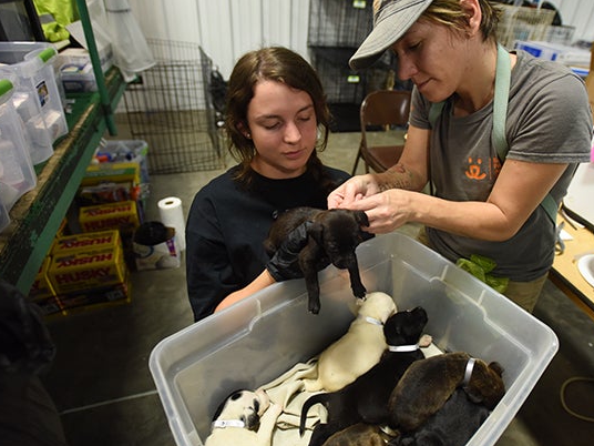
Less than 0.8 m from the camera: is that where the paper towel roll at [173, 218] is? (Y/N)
N.
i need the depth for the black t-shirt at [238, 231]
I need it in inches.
39.5 in.
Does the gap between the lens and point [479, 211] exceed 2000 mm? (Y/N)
N.
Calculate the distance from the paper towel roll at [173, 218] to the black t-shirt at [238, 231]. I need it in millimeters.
1095 mm.
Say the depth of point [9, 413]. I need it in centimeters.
54.4 cm.
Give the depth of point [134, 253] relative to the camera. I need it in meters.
1.899 m.
